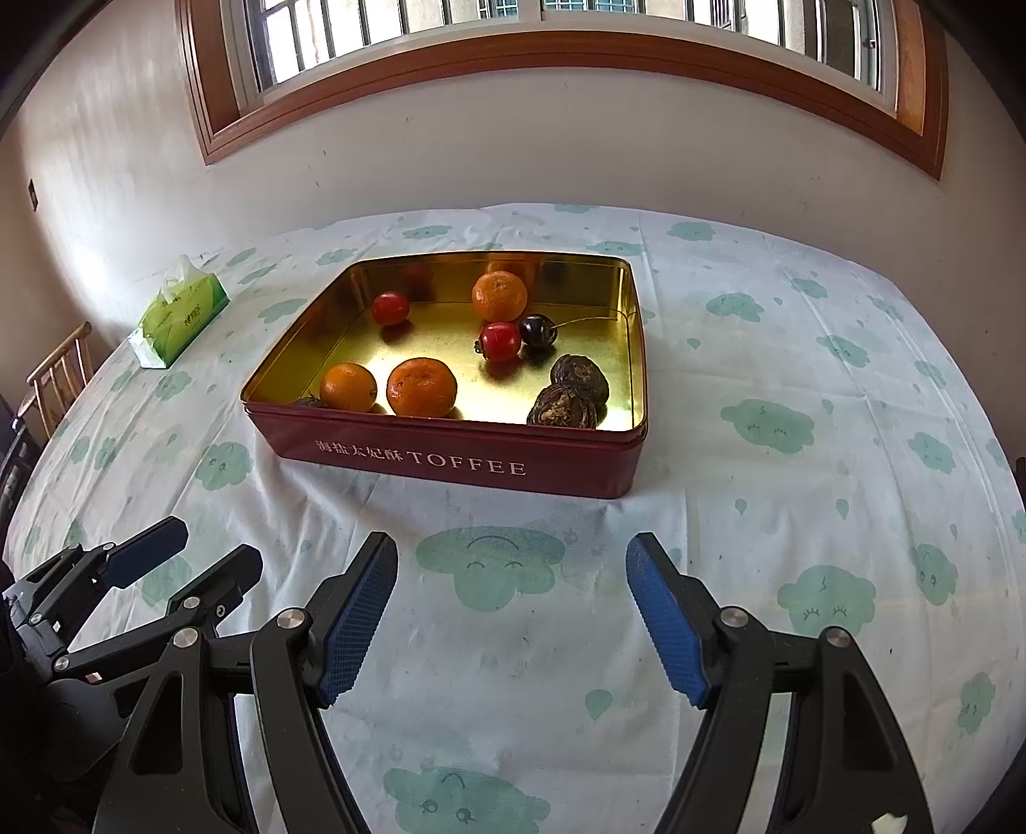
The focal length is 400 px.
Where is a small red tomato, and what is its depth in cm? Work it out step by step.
Position in the image: (500, 337)
Edges: (475, 342), (521, 342)
Span in pixels = 521 − 475 = 46 px
Real span ≈ 3.1 cm
Depth = focal length × real span ÷ span in pixels = 400 × 3.1 ÷ 46 = 27.0 cm
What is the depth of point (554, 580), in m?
0.175
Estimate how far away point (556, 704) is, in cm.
13.7
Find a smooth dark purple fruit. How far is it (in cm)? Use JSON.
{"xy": [536, 328], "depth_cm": 26.5}
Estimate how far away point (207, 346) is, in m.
0.354
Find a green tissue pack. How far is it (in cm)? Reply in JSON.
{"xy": [190, 299], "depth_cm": 35.3}
